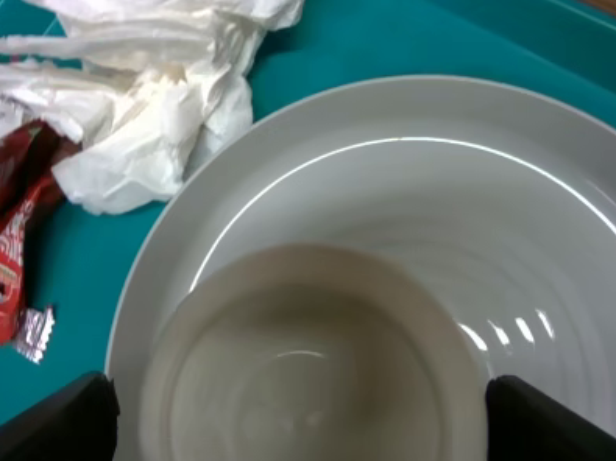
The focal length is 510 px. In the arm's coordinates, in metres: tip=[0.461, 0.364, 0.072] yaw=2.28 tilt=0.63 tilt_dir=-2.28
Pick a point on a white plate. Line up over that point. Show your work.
White plate: at (449, 173)
Spot straight below the gripper: (304, 390)
Offset right in the picture ≈ 0.042 m
Offset up in the picture ≈ 0.061 m
Picture right, in the arm's axes = (cos(yaw), sin(yaw)) = (cos(2.28), sin(2.28)) = (-0.651, 0.759)
Picture up, in the arm's axes = (-sin(yaw), cos(yaw)) = (-0.759, -0.651)
Move = offset right × picture right + offset up × picture up = 0.042 × (-0.651, 0.759) + 0.061 × (-0.759, -0.651) = (-0.074, -0.008) m
New position = tip + move = (0.461, 0.364) + (-0.074, -0.008) = (0.387, 0.356) m
Distance to move = √((-0.074)² + (-0.008)²) = 0.074 m
Already lined up (within 0.02 m)? 0.074 ≥ 0.02, so no
